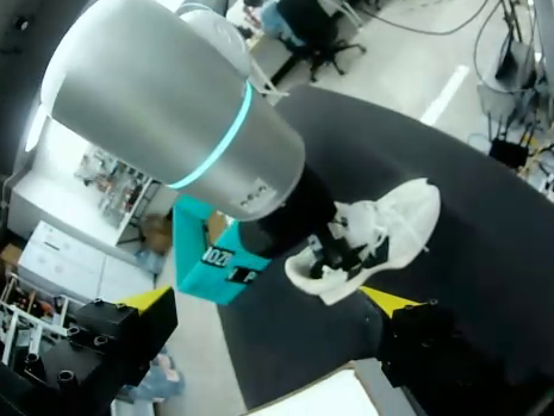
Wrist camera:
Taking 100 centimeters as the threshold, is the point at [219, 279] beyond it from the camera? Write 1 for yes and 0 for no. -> 0
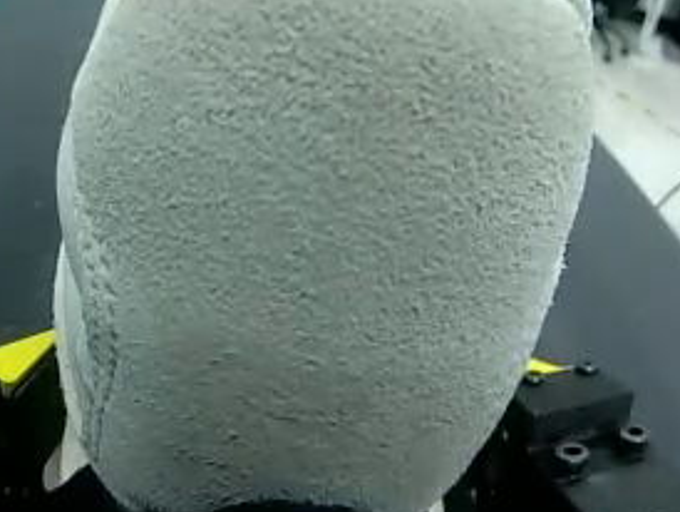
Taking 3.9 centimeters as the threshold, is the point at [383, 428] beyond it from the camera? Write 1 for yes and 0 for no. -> 1
